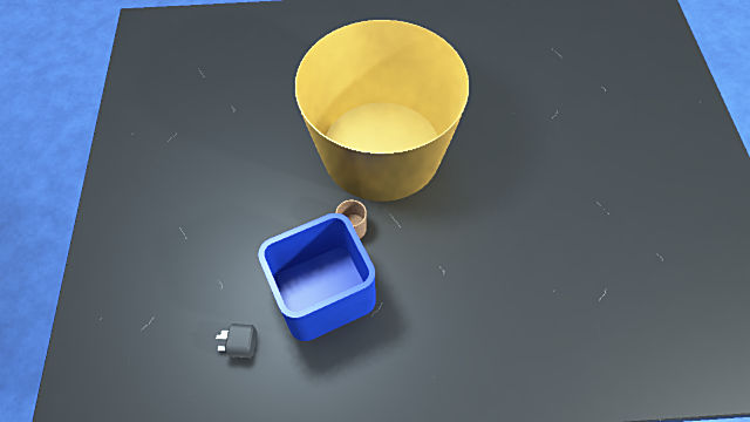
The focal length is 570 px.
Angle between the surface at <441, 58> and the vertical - 7 degrees
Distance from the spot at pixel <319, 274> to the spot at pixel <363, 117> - 30.8 centimetres
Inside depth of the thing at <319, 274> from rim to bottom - 9.9 centimetres
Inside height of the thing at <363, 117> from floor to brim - 16.9 centimetres
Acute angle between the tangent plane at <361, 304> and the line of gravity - 0 degrees
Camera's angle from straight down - 29 degrees
